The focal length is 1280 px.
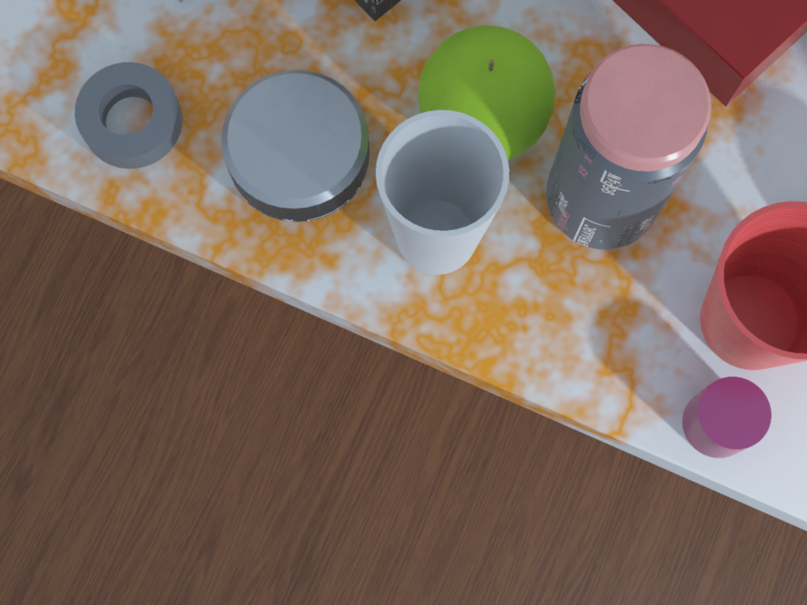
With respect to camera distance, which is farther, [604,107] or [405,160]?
[405,160]

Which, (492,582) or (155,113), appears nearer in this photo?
(155,113)

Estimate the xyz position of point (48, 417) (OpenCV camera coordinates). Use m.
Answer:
(-0.386, 0.125, 1.391)

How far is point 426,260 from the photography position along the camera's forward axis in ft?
2.329

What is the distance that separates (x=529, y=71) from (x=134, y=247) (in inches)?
32.30

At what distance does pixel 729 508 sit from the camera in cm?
136.8

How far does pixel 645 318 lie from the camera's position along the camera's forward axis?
2.443 feet

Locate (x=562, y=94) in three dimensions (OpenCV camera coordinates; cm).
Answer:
(9.7, -12.6, 77.8)

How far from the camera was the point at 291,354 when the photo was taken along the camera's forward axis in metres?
1.408

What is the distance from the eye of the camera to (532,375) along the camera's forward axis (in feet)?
2.417

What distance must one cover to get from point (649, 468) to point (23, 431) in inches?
26.75

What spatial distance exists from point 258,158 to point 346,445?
2.281 feet

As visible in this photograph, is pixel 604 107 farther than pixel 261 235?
No

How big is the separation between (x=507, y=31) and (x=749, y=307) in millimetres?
212

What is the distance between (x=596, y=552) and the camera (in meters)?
1.357

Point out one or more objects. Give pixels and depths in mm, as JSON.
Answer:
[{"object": "cylinder", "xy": [727, 417], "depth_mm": 691}, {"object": "can", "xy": [296, 145], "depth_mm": 733}]

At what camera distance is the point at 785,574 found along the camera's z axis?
1352 mm

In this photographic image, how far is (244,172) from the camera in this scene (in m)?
0.729
